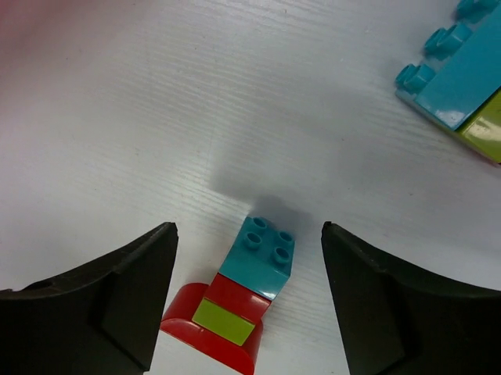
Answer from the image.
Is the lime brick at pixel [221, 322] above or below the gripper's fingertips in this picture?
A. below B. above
A. below
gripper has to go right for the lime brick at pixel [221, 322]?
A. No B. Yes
A. No
